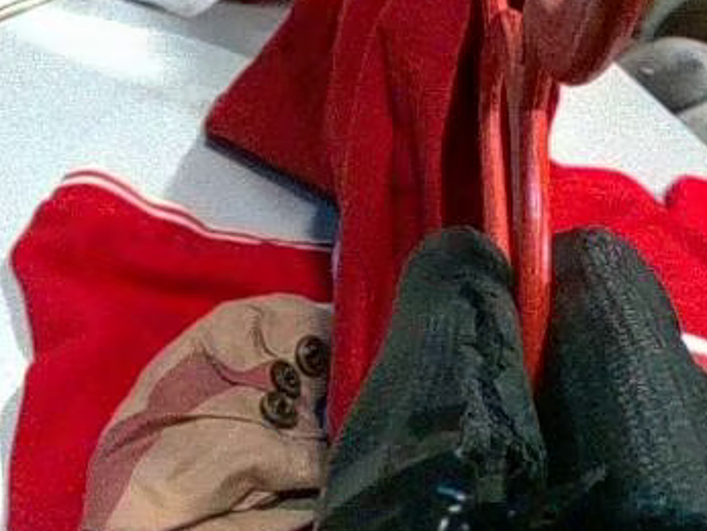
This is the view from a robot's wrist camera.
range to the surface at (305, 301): 27.7 centimeters
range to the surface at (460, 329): 6.9 centimeters
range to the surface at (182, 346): 23.9 centimeters
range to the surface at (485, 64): 12.7 centimeters
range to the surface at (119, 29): 40.0 centimeters
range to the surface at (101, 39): 38.6 centimeters
